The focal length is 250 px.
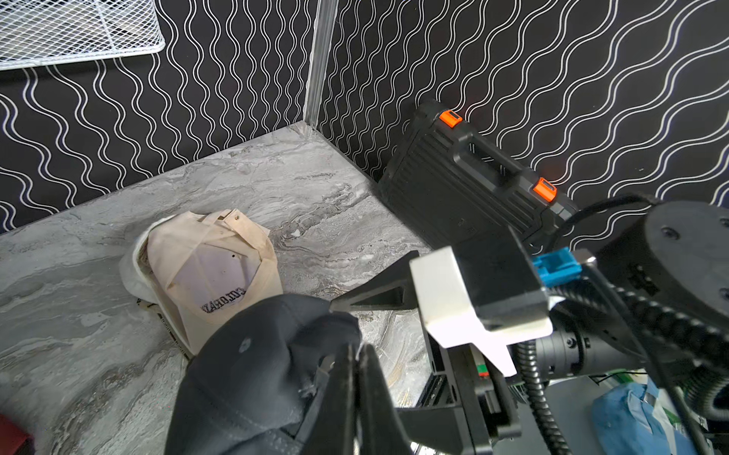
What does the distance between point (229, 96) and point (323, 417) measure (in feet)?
2.354

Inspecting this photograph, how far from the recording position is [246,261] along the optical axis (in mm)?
470

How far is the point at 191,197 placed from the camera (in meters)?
0.569

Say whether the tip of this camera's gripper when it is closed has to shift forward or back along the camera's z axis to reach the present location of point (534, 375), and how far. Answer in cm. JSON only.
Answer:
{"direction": "forward", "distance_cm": 5.2}

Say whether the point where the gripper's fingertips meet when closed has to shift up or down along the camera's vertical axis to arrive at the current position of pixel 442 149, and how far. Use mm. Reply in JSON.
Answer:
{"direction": "up", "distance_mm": 183}

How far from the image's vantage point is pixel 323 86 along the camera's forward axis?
814 millimetres

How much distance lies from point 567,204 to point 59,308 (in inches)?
34.31

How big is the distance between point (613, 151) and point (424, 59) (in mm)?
389

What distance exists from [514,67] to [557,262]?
1.636 feet

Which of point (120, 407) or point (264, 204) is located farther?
point (264, 204)

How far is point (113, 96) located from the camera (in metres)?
0.443

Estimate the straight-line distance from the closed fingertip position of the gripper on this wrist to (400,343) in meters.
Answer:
0.478

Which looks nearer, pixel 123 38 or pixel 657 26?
pixel 123 38

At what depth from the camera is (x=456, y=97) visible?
56.0 centimetres

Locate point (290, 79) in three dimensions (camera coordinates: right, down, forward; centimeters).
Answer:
(-19.8, -36.9, 74.1)

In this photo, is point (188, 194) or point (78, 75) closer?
point (78, 75)

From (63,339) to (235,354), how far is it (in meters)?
0.386

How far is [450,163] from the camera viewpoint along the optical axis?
55.0 cm

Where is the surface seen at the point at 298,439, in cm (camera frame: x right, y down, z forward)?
(-4.6, 15.9, 19.2)

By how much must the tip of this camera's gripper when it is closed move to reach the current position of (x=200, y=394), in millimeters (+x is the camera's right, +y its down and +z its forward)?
(-117, 74, 93)

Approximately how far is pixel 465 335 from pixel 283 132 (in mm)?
786

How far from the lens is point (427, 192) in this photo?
2.014ft

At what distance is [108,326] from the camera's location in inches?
15.81

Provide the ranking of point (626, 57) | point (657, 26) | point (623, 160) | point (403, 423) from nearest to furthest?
point (403, 423)
point (657, 26)
point (626, 57)
point (623, 160)

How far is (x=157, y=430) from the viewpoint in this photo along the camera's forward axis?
354 millimetres

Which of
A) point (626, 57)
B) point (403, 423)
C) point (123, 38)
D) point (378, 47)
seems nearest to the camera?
point (403, 423)

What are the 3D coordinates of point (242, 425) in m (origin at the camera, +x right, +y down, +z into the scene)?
(-0.082, 0.138, 0.179)
